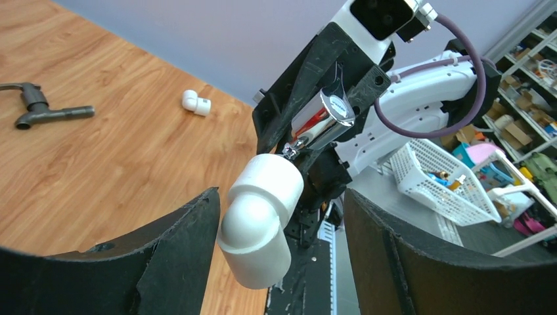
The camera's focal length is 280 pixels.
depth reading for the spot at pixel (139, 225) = 42.2 centimeters.
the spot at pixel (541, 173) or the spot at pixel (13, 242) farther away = The spot at pixel (541, 173).
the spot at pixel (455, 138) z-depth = 382.5 centimeters.
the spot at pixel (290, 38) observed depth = 69.4 centimeters.
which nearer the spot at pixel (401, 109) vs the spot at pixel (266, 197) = The spot at pixel (266, 197).
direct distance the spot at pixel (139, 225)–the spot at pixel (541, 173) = 448.8 centimeters.
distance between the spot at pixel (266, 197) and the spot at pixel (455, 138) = 437.3 centimeters.
